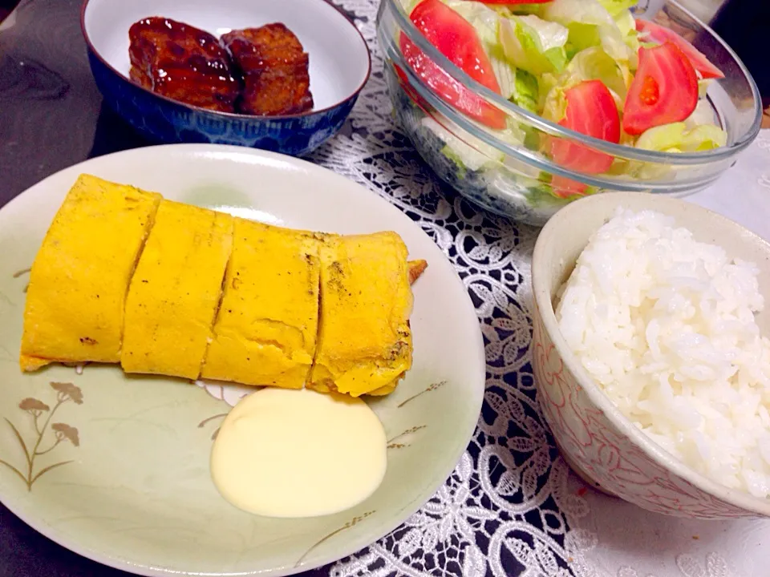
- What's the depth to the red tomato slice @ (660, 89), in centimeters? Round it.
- Close to 40 centimeters.
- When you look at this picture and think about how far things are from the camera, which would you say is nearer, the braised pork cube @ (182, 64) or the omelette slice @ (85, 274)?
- The omelette slice is closer to the camera.
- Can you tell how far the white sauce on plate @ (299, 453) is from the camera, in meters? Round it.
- Somewhere near 0.31 meters.
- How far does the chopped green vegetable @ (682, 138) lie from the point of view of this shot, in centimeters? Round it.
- About 40 centimeters.
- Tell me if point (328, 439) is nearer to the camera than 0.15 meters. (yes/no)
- No
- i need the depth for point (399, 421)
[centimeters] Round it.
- Roughly 33 centimeters from the viewpoint.
